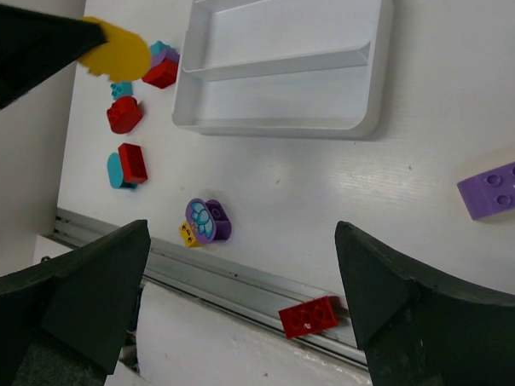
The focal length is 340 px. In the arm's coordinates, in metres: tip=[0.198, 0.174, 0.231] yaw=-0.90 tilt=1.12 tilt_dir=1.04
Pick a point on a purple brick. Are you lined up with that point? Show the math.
Purple brick: pixel (489, 193)
Spot straight below the gripper: (385, 229)
Gap right in the image ≈ 0.087 m
Gap up in the image ≈ 0.026 m
Image right, in the arm's axes = (cos(yaw), sin(yaw)) = (cos(-0.90), sin(-0.90)) = (0.622, -0.783)
Image up, in the arm's axes = (-sin(yaw), cos(yaw)) = (0.783, 0.622)
Move = gap right × image right + gap up × image up = 0.087 × (0.622, -0.783) + 0.026 × (0.783, 0.622) = (0.074, -0.052) m
Goal = tip + move = (0.198, 0.174) + (0.074, -0.052) = (0.272, 0.122) m
Distance to move = √(0.074² + (-0.052)²) = 0.090 m
Lined up (within 0.02 m)? 0.090 ≥ 0.02, so no
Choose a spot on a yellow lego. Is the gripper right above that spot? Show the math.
Yellow lego: pixel (190, 242)
Spot straight below the gripper: (385, 229)
Gap right in the image ≈ -0.236 m
Gap up in the image ≈ -0.017 m
Image right, in the arm's axes = (cos(yaw), sin(yaw)) = (cos(-0.90), sin(-0.90)) = (0.622, -0.783)
Image up, in the arm's axes = (-sin(yaw), cos(yaw)) = (0.783, 0.622)
Move = gap right × image right + gap up × image up = -0.236 × (0.622, -0.783) + (-0.017) × (0.783, 0.622) = (-0.160, 0.174) m
Goal = tip + move = (0.198, 0.174) + (-0.160, 0.174) = (0.038, 0.348) m
Distance to move = √((-0.160)² + 0.174²) = 0.236 m
Lined up (within 0.02 m)? 0.236 ≥ 0.02, so no
